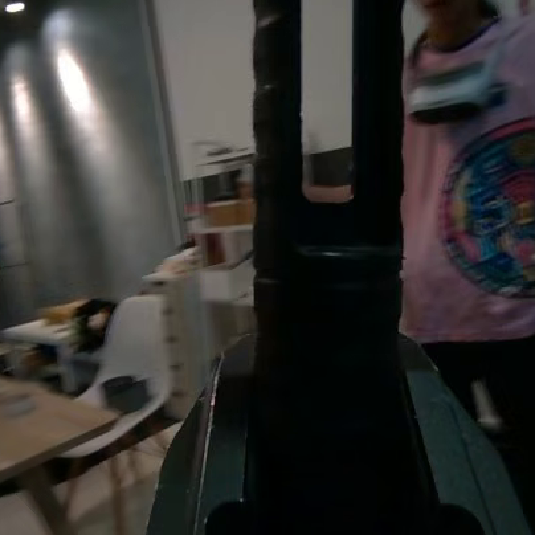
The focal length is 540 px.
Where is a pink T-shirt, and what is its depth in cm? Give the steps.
Position in the image: (482, 196)
Endpoints: (497, 339), (509, 21)
Apparent span = sqrt((509 - 497)^2 + (339 - 21)^2) = 318 px
Real span: about 63.7 cm
Distance = focal length * real span / apparent span = 540 * 63.7 / 318 = 108.2 cm
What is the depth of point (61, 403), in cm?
107.5
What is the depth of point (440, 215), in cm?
114.1
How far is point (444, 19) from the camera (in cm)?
108.5
